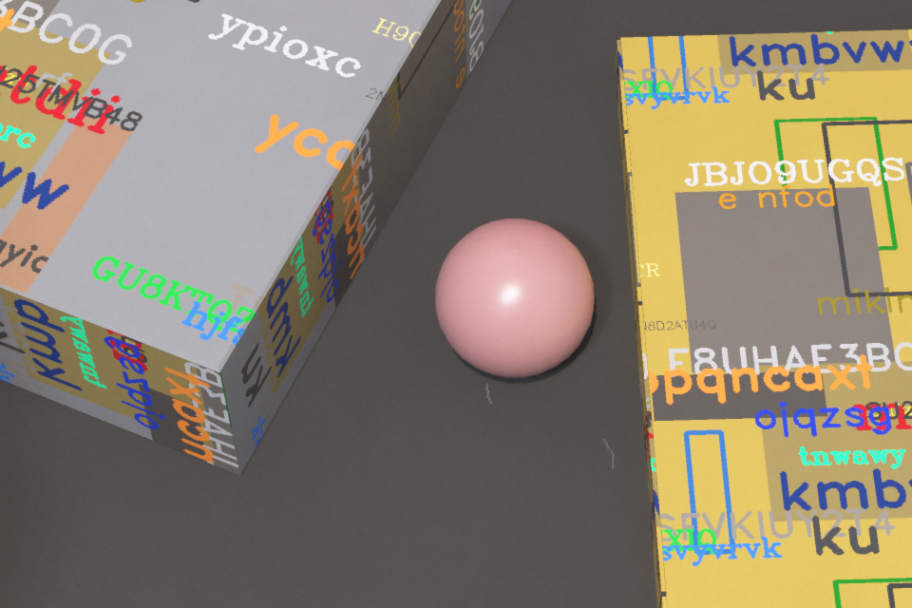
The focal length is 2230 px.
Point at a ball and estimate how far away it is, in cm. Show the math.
Pixel: (514, 297)
Endpoints: (458, 354), (570, 242)
Size in the image = √((570 - 458)² + (354 - 242)²) = 158 px
Real size ≈ 3.9 cm
Depth = focal length · real size / size in the image = 2230 · 3.9 / 158 = 55.0 cm
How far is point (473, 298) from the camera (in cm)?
54.1
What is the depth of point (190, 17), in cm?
57.0
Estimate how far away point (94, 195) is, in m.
0.539
